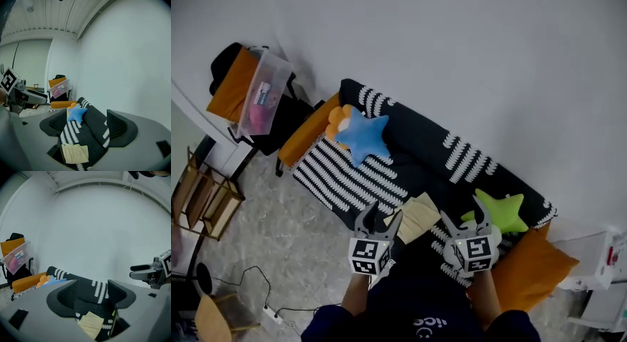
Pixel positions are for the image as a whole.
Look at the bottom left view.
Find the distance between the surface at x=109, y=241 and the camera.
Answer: approximately 564 millimeters
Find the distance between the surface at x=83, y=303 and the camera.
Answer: approximately 500 millimeters
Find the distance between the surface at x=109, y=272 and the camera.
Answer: approximately 564 millimeters
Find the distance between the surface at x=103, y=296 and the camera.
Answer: approximately 495 millimeters
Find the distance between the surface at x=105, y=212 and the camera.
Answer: approximately 560 millimeters
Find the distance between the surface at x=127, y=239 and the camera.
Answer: approximately 490 millimeters
